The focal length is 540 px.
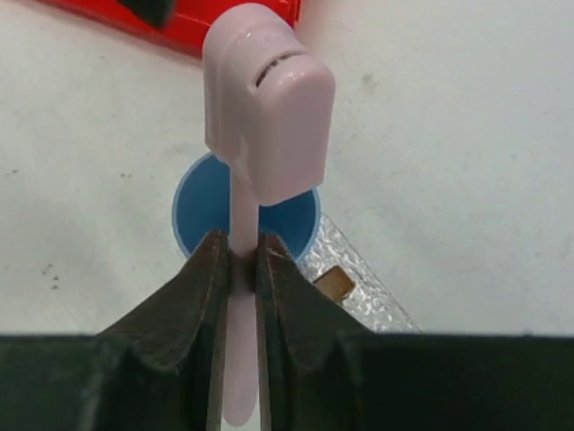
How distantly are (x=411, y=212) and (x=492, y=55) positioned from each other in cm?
17.6

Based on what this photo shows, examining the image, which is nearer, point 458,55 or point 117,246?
point 117,246

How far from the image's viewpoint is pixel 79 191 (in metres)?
0.455

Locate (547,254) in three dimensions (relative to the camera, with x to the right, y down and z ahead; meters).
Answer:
(0.209, 0.031, 0.446)

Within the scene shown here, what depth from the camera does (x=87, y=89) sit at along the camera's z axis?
484 millimetres

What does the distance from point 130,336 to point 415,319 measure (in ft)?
1.237

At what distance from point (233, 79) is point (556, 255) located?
43.0 centimetres

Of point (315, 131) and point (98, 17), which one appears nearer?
point (315, 131)

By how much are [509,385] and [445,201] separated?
44.1 centimetres

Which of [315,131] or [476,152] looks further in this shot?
[476,152]

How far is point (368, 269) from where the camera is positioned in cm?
43.8

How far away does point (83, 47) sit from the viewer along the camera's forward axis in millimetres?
498

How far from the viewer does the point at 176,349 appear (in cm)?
7.2

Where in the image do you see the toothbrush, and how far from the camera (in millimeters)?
[266,113], 80 millimeters

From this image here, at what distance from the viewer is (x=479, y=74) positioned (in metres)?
0.494

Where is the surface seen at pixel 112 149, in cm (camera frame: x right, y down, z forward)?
(-15.5, -5.9, 46.7)

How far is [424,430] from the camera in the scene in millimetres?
31

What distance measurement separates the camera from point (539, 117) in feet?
1.581
